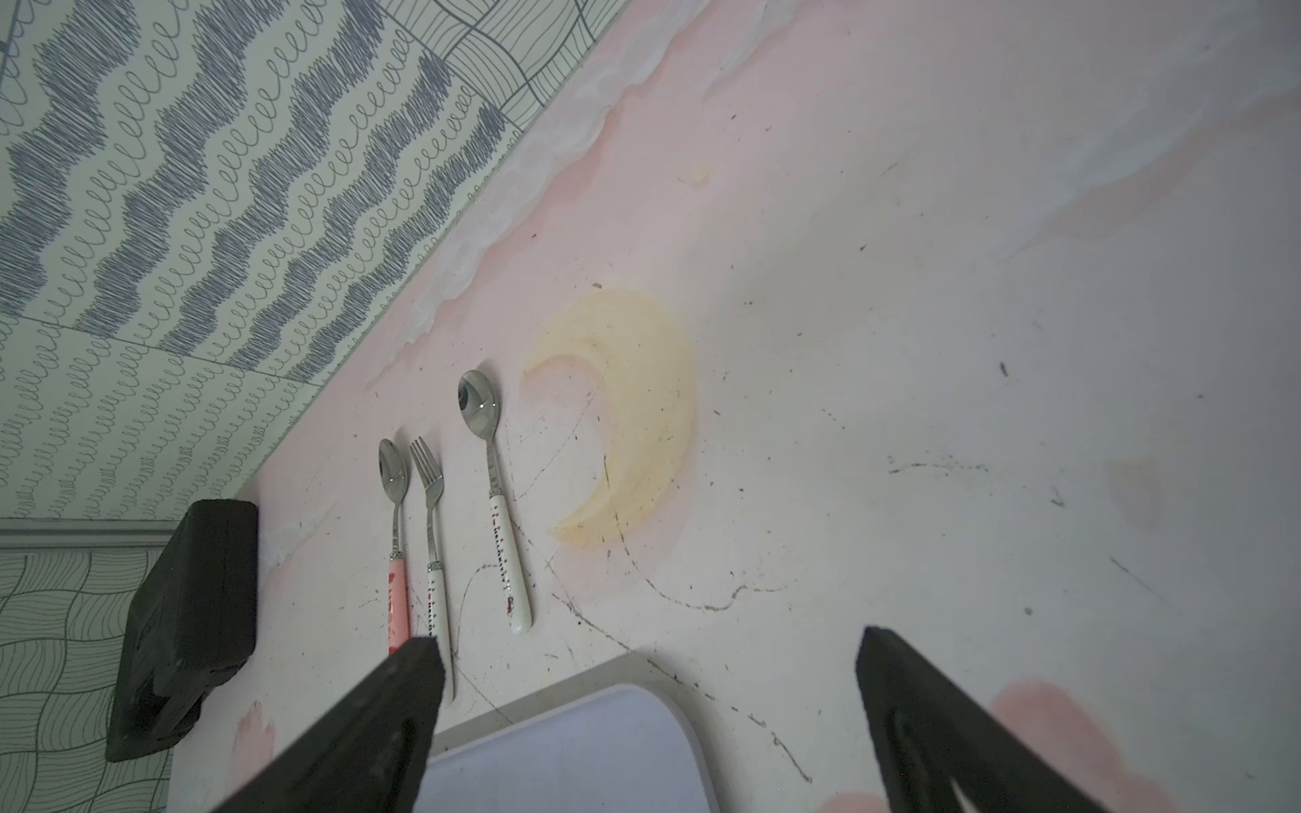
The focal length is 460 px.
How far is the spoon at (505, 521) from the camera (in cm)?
30.4
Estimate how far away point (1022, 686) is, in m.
0.14
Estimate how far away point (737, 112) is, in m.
0.27
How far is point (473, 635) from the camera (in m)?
0.30
